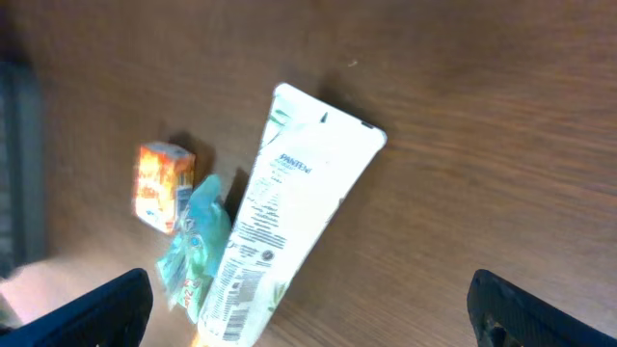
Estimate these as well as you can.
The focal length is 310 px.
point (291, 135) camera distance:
0.202 m
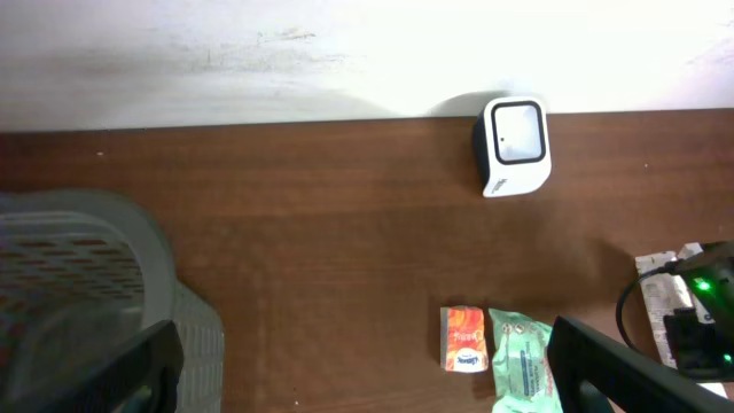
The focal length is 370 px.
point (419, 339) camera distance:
0.486 m
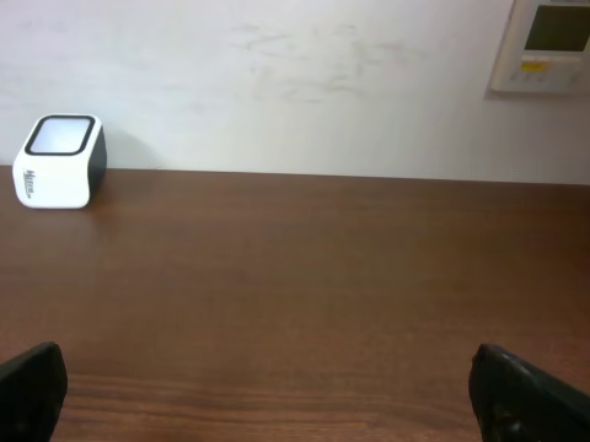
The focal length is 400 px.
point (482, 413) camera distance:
0.093 m
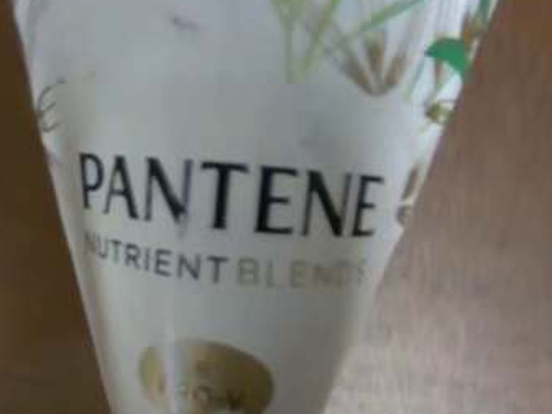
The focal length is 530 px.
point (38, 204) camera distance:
0.099 m
